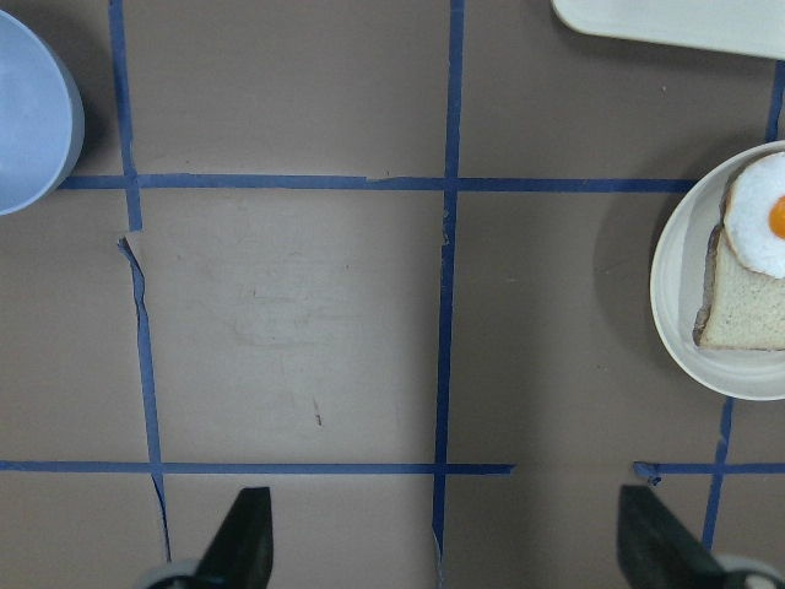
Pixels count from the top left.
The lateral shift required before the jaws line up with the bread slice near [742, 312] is 25 cm to the right.
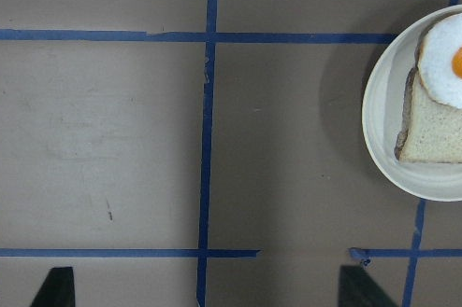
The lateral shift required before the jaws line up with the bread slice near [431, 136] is 25 cm to the right.
